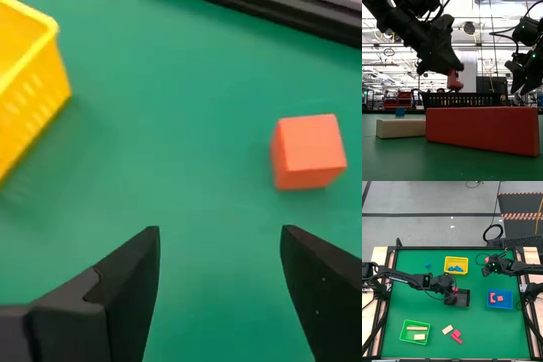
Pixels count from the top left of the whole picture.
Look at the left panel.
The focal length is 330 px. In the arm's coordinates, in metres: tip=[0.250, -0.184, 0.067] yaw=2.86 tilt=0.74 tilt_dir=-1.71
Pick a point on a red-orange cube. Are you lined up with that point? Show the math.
Red-orange cube: pixel (307, 150)
Spot straight below the gripper: (224, 266)
Gap right in the picture ≈ 0.045 m
Gap up in the picture ≈ 0.054 m
Picture right, in the arm's axes = (cos(yaw), sin(yaw)) = (cos(2.86), sin(2.86)) = (-0.961, 0.278)
Picture up, in the arm's axes = (-sin(yaw), cos(yaw)) = (-0.278, -0.961)
Move = gap right × picture right + gap up × picture up = 0.045 × (-0.961, 0.278) + 0.054 × (-0.278, -0.961) = (-0.058, -0.039) m
Target = tip + move = (0.250, -0.184) + (-0.058, -0.039) = (0.192, -0.223) m
Length of the move = √((-0.058)² + (-0.039)²) = 0.070 m
Lined up (within 0.02 m)? 0.070 ≥ 0.02, so no
